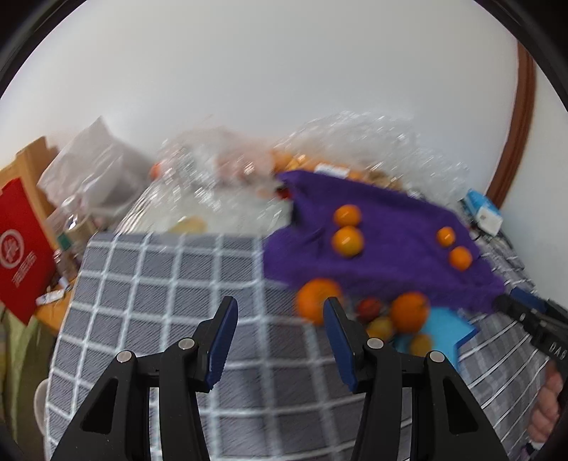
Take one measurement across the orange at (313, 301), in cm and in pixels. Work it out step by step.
Actual size ≈ 4.2 cm
Endpoints: (302, 317), (330, 279)
Size in pixels = sqrt((330 - 302)^2 + (317 - 279)^2) = 47 px
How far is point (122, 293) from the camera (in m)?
0.17
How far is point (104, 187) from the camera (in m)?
0.32
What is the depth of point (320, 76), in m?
0.34
